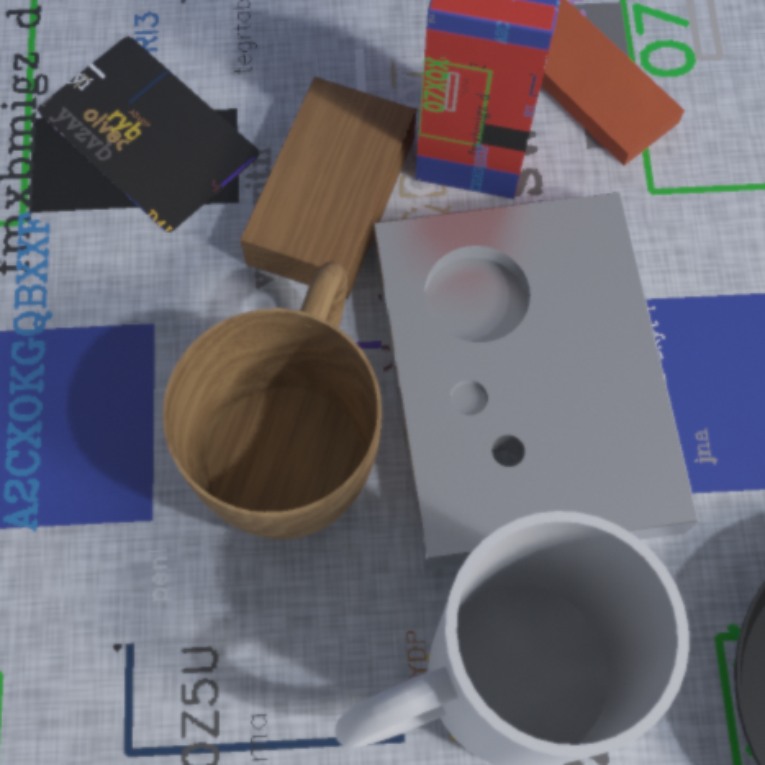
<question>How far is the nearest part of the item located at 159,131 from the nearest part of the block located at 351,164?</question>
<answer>1.4 cm</answer>
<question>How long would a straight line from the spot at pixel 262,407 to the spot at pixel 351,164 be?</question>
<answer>10.4 cm</answer>
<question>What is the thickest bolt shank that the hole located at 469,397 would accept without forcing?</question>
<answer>1.4 cm</answer>
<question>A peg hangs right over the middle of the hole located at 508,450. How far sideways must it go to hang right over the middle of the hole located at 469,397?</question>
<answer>2.5 cm</answer>
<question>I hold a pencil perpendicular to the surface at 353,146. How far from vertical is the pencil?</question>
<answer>0°</answer>
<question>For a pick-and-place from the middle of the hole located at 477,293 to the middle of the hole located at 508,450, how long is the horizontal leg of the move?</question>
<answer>6.4 cm</answer>
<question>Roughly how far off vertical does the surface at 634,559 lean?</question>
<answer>1°</answer>
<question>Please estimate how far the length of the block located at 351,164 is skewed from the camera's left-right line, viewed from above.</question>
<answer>70°</answer>
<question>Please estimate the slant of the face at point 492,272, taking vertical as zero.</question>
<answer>89°</answer>
